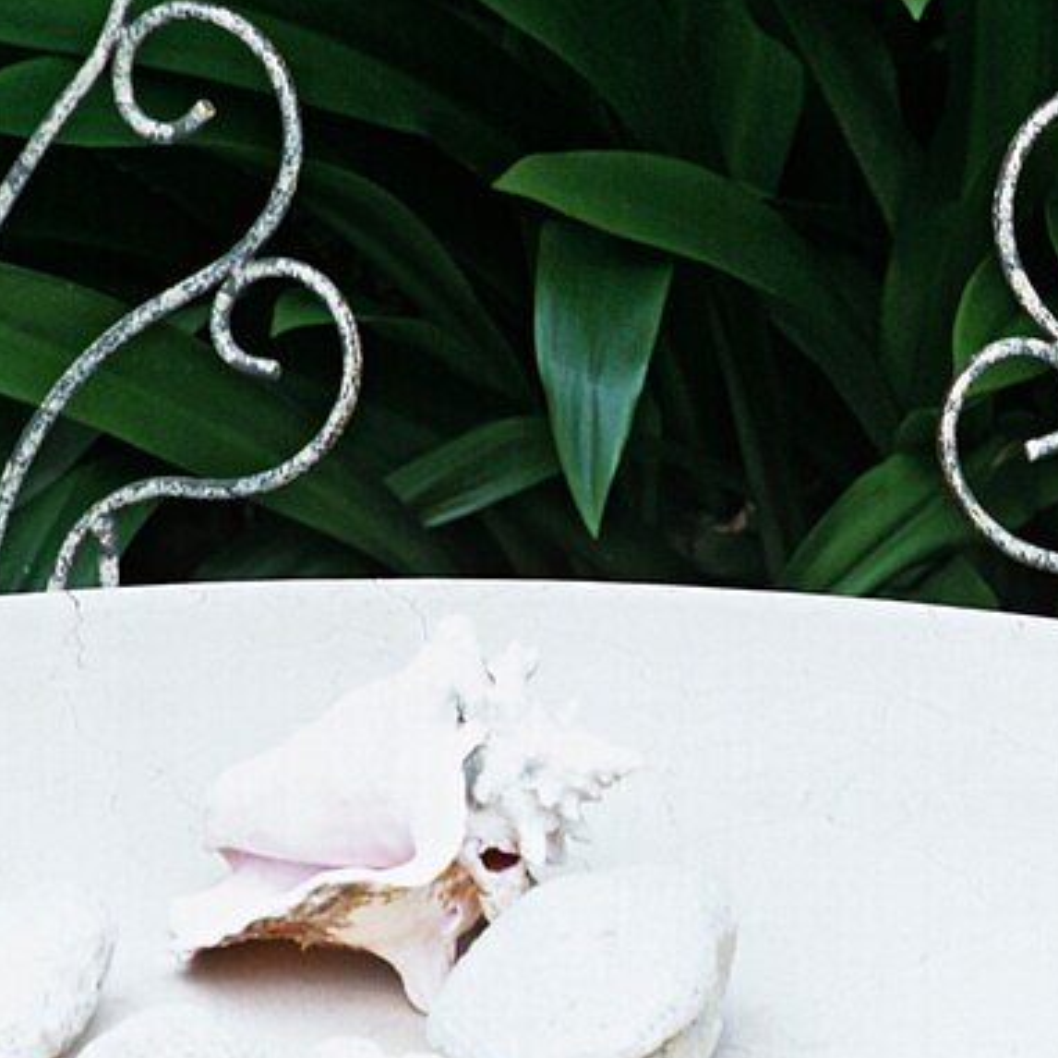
- farther target (the spot at pixel (145, 693), the white seashell near (397, 812)): the spot at pixel (145, 693)
- 3D distance between the spot at pixel (6, 823) and the white seashell near (397, 812): 0.3 meters
- depth to the spot at pixel (173, 740): 2.4 meters
- 3D distance between the spot at pixel (173, 740) and the spot at pixel (959, 1026): 0.5 meters
- depth reading for the spot at pixel (6, 823): 2.3 meters
